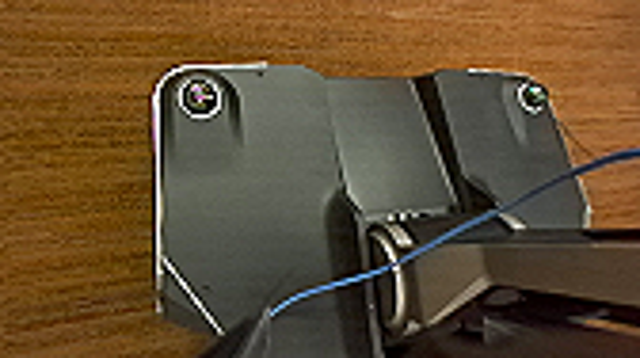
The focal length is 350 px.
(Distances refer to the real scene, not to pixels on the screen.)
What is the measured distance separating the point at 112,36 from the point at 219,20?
8.29 inches

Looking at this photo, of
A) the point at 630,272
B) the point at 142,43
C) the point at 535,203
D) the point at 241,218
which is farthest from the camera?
the point at 142,43

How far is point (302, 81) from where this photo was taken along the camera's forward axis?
487mm

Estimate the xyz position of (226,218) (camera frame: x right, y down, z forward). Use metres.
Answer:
(-0.111, 0.047, 0.411)

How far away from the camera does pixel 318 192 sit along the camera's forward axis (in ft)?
1.45

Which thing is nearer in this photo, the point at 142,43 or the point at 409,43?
the point at 142,43

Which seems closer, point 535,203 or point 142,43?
point 535,203

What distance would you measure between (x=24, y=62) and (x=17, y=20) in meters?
0.10

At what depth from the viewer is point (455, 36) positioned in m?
0.91

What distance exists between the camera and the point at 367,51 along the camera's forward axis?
83.7 centimetres

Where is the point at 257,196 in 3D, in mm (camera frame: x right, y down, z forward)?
(-77, 21, 427)

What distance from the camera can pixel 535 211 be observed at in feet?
1.82

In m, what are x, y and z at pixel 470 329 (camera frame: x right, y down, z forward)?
(0.139, 0.139, 0.319)

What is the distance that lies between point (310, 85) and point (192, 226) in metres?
0.25

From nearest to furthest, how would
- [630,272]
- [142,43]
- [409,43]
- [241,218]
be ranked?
[630,272]
[241,218]
[142,43]
[409,43]

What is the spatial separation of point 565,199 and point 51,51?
94.8 cm

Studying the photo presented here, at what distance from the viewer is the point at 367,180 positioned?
1.655 feet

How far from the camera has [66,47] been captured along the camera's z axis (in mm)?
641

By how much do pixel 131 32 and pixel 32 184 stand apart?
340 mm

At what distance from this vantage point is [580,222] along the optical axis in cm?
57.5

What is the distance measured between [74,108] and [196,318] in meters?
0.56

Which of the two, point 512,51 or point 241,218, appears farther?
point 512,51

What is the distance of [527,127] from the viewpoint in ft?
1.95
